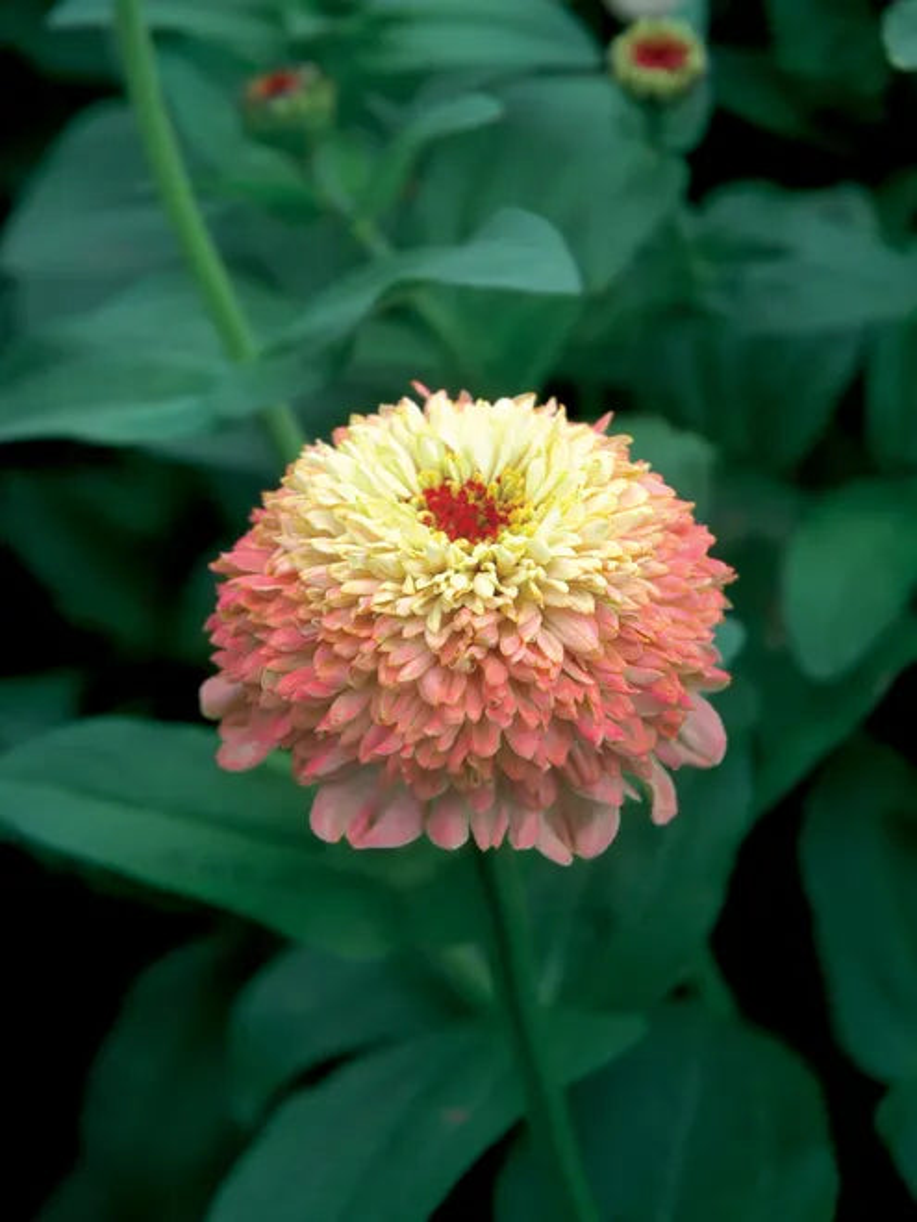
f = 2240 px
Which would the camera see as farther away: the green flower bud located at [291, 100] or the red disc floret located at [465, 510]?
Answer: green flower bud
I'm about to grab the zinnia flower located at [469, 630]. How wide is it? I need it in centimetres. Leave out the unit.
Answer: 6.4
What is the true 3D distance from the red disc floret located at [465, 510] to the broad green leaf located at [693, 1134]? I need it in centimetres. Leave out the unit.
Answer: 14.7
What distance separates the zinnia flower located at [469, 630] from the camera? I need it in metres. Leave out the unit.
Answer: 0.281
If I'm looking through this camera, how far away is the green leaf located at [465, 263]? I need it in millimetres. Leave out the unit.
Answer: 360
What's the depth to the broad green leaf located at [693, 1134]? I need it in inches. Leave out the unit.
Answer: 15.2
